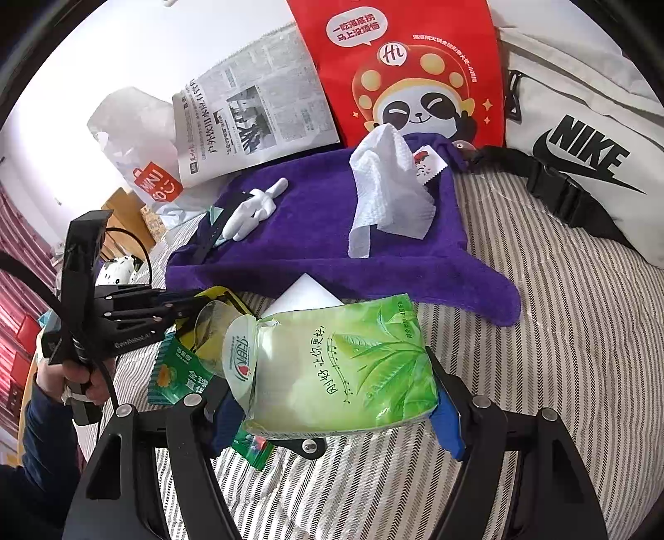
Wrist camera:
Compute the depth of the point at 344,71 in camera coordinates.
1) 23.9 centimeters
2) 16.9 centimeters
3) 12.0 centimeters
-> 1)
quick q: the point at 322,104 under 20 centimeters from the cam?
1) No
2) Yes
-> 1)
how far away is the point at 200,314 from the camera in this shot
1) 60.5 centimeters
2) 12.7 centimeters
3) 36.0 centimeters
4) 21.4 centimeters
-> 4)
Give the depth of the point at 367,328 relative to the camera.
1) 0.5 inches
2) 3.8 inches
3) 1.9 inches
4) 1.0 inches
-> 2)
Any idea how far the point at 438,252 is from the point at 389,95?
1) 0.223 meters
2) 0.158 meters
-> 1)
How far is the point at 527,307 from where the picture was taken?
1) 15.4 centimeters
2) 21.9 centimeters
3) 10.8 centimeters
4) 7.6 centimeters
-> 1)
